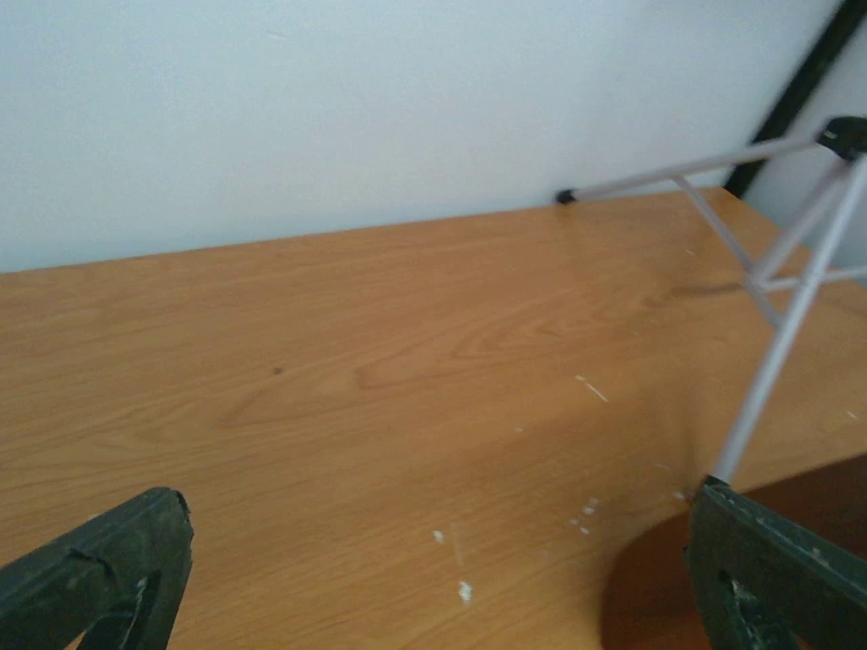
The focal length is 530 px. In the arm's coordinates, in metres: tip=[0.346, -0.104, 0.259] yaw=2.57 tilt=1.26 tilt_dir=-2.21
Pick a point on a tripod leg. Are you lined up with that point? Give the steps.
Tripod leg: pixel (763, 385)
Spot straight below the gripper: below the image
Gap right in the image ≈ 0.287 m
Gap up in the image ≈ 0.219 m
Image right, in the arm's axes = (cos(yaw), sin(yaw)) = (cos(2.57), sin(2.57)) = (-0.841, 0.541)
Image up, in the arm's axes = (-sin(yaw), cos(yaw)) = (-0.541, -0.841)
Move = gap right × image right + gap up × image up = 0.287 × (-0.841, 0.541) + 0.219 × (-0.541, -0.841) = (-0.360, -0.029) m
Goal = tip + move = (0.346, -0.104) + (-0.360, -0.029) = (-0.014, -0.133) m
Distance to move = √((-0.360)² + (-0.029)²) = 0.361 m
Lined up (within 0.02 m)? 0.361 ≥ 0.02, so no
